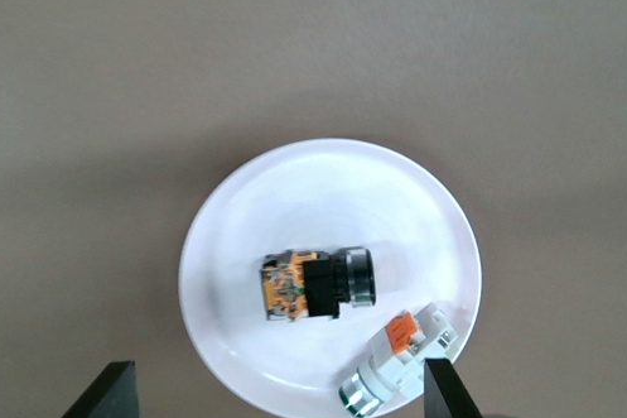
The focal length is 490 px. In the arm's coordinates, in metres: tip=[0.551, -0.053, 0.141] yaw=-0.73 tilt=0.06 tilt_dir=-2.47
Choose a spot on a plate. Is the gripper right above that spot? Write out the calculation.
Plate: at (285, 202)
Going straight down, the gripper lands at: (295, 242)
Error right in the image ≈ -0.005 m
Error up in the image ≈ 0.026 m
Image right, in the arm's axes = (cos(yaw), sin(yaw)) = (cos(-0.73), sin(-0.73)) = (0.745, -0.667)
Image up, in the arm's axes = (-sin(yaw), cos(yaw)) = (0.667, 0.745)
Move = error right * image right + error up * image up = -0.005 * (0.745, -0.667) + 0.026 * (0.667, 0.745) = (0.014, 0.023) m
Goal = tip + move = (0.551, -0.053) + (0.014, 0.023) = (0.565, -0.030) m
Distance to move = sqrt(0.014^2 + 0.023^2) = 0.027 m
Lined up (within 0.02 m)? 0.027 >= 0.02, so no
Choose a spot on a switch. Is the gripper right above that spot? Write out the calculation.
Switch: at (316, 283)
Going straight down, the gripper lands at: (295, 242)
Error right in the image ≈ 0.013 m
Error up in the image ≈ -0.018 m
Image right, in the arm's axes = (cos(yaw), sin(yaw)) = (cos(-0.73), sin(-0.73)) = (0.745, -0.667)
Image up, in the arm's axes = (-sin(yaw), cos(yaw)) = (0.667, 0.745)
Move = error right * image right + error up * image up = 0.013 * (0.745, -0.667) + (-0.018) * (0.667, 0.745) = (-0.002, -0.022) m
Goal = tip + move = (0.551, -0.053) + (-0.002, -0.022) = (0.549, -0.075) m
Distance to move = sqrt((-0.002)^2 + (-0.022)^2) = 0.022 m
Lined up (within 0.02 m)? 0.022 >= 0.02, so no
